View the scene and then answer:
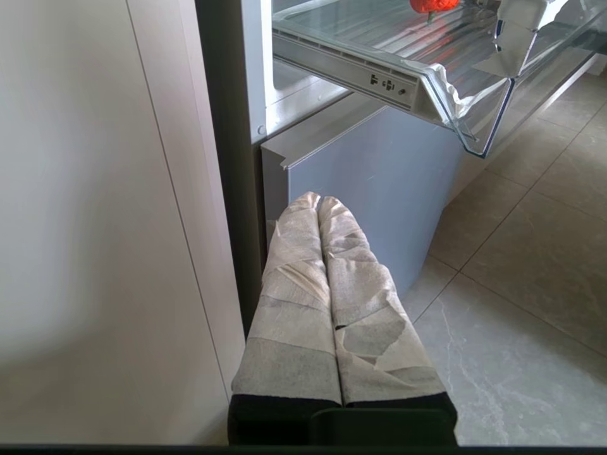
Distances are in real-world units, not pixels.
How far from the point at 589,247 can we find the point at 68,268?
167.7 centimetres

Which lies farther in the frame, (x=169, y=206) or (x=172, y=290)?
(x=172, y=290)

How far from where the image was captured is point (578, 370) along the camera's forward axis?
1.184 m

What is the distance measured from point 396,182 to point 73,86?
1.791 feet

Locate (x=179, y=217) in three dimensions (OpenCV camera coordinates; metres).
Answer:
(-0.151, -0.012, 0.494)

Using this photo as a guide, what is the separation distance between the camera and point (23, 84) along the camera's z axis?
0.960 ft

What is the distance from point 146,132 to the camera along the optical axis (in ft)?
1.301

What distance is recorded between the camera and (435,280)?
4.528ft

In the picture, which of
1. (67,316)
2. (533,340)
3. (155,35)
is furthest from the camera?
(533,340)

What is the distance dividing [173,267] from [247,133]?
7.87 inches

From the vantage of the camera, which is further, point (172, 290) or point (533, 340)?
point (533, 340)

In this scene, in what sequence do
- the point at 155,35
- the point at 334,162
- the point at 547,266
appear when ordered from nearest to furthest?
the point at 155,35 < the point at 334,162 < the point at 547,266

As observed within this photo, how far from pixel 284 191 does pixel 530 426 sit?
3.240 feet

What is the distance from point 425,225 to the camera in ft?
3.472

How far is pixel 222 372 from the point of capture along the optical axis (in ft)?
2.626

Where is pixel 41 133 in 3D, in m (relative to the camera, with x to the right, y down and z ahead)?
(-0.210, -0.076, 0.319)

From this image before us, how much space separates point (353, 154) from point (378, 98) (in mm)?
136

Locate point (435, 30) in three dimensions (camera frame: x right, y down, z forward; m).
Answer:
(0.212, -0.319, 0.683)

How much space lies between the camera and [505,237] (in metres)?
1.530

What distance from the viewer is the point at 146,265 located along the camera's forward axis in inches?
19.29

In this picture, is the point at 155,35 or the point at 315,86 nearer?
the point at 155,35

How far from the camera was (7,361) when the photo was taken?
404 millimetres

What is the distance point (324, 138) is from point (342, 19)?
20.3cm
